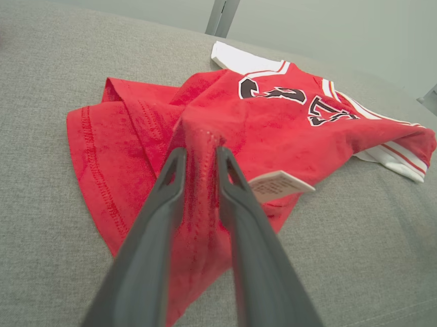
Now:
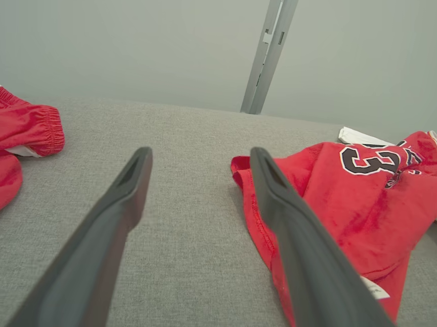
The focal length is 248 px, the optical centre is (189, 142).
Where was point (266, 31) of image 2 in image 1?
out of view
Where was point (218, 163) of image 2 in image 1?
[173, 71]
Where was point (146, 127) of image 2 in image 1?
[97, 32]
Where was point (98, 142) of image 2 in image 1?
[40, 40]
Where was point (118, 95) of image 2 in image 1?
[67, 9]
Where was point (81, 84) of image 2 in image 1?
out of view
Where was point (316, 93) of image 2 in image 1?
[280, 26]
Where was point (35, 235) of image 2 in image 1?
out of view
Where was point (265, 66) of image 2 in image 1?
out of view
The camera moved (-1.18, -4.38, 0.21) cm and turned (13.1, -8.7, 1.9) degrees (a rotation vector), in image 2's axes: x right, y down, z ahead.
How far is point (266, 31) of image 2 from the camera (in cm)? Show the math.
Match in image 1: out of view, so can't triangulate
Estimated depth ≈ 69.3 cm
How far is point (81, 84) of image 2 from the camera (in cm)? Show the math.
Match in image 1: out of view, so can't triangulate
Estimated depth ≈ 72.4 cm
